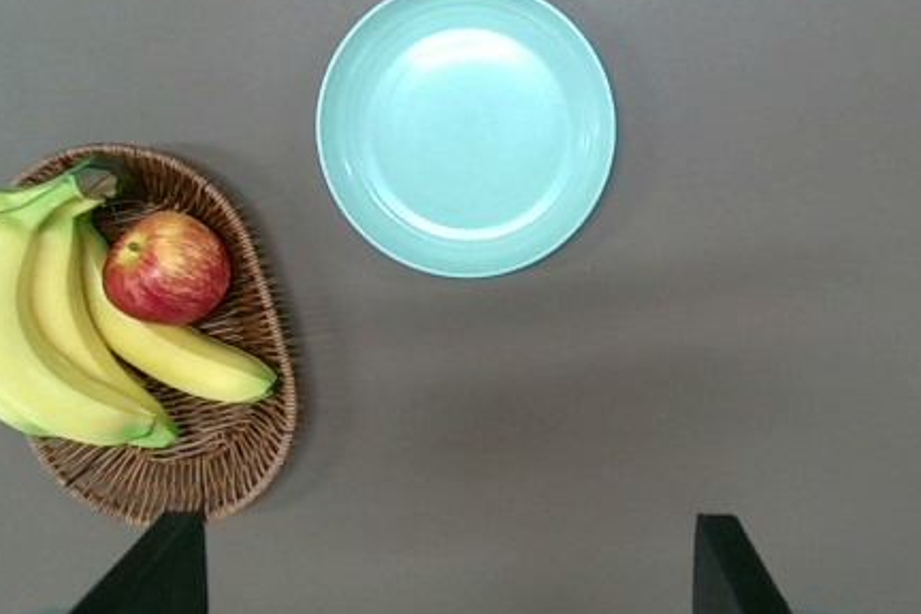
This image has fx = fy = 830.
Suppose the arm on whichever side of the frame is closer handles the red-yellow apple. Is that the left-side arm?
Yes

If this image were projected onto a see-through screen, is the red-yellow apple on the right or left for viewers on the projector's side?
Left

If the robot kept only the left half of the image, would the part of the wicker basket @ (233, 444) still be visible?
Yes

